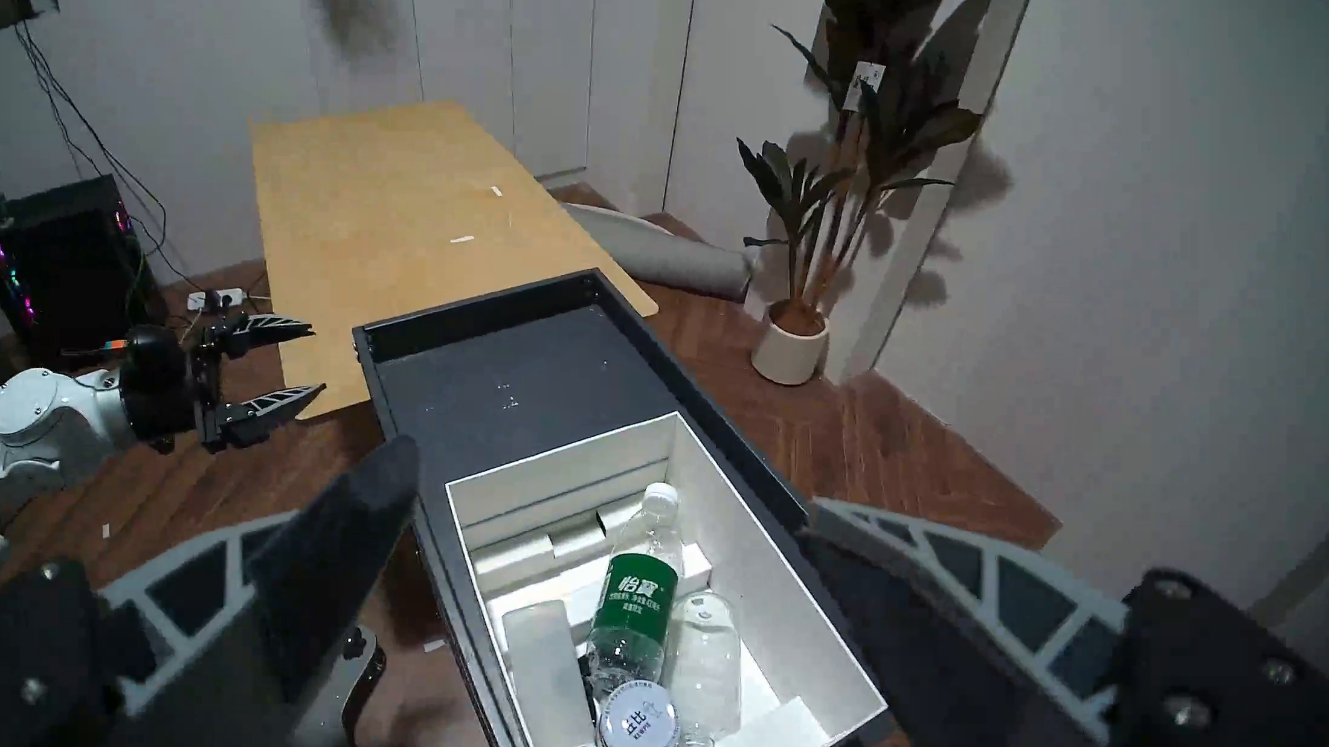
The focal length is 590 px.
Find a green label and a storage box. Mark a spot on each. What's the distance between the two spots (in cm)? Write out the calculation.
Green label: pixel (638, 589), depth: about 46.3 cm
Storage box: pixel (809, 693), depth: about 43.5 cm
Gap across the image: about 15.6 cm
Depth gap = 46.3 - 43.5 = 2.8 cm
Total distance = sqrt(gap across the image^2 + depth gap^2) = sqrt(15.6^2 + 2.8^2) = 15.8 cm
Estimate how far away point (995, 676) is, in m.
0.067
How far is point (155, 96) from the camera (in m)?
1.847
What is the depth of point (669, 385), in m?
0.763
